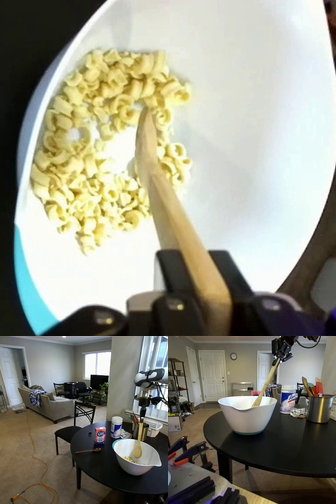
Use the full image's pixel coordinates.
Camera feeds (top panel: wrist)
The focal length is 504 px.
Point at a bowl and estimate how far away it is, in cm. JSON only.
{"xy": [255, 116], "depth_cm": 46.1}
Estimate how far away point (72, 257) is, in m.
0.453
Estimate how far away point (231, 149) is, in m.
0.489
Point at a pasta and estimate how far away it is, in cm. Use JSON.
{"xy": [81, 178], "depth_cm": 47.4}
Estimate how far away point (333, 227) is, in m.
1.894
